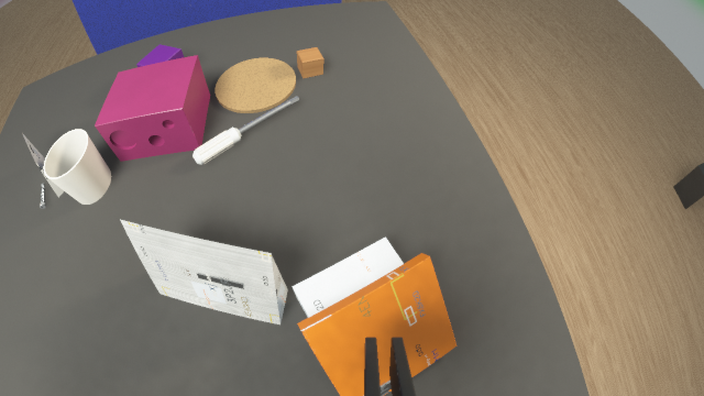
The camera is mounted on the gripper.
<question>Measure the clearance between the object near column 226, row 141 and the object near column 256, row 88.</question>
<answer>0.8 cm</answer>
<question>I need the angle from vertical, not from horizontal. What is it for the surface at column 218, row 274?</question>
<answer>19 deg</answer>
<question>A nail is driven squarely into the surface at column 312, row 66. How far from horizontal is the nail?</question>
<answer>1 deg</answer>
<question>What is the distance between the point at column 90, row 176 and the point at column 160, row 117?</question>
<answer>8.4 cm</answer>
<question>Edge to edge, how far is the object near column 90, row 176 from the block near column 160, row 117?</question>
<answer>1.0 cm</answer>
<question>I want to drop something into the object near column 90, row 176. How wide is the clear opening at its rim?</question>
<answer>5.1 cm</answer>
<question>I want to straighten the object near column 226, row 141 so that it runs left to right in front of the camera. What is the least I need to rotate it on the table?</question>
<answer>42 deg</answer>
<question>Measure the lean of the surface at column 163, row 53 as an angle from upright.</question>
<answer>90 deg</answer>
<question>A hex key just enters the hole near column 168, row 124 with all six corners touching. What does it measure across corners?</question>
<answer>1.1 cm</answer>
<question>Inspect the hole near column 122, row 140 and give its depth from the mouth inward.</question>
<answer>0.3 cm</answer>
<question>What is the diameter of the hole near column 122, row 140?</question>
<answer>2.7 cm</answer>
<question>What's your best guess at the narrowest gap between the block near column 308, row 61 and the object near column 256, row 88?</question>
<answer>0.7 cm</answer>
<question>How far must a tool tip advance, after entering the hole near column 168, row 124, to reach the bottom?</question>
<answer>0.4 cm</answer>
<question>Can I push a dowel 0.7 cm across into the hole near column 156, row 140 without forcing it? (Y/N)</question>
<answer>Y</answer>
